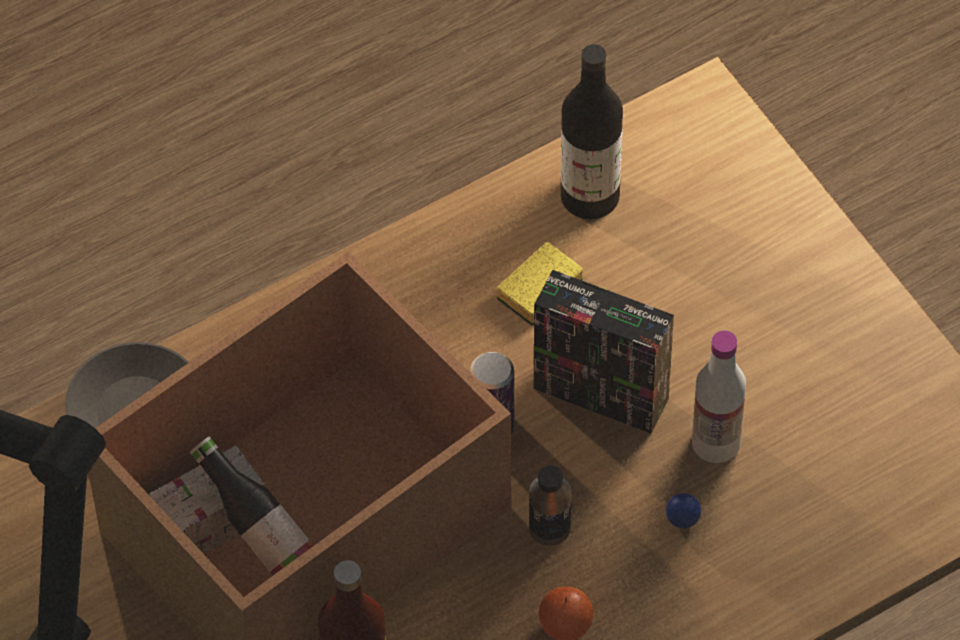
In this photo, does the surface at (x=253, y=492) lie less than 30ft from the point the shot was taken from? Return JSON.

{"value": true}

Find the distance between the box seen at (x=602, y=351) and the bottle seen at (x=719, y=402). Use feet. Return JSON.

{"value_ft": 0.5}

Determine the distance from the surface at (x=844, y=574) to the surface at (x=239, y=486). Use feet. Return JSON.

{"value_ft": 2.4}

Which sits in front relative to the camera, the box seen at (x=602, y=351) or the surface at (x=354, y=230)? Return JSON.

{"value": "box seen at (x=602, y=351)"}

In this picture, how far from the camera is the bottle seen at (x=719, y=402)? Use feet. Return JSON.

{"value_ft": 15.0}

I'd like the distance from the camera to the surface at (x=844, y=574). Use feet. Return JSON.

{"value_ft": 15.1}

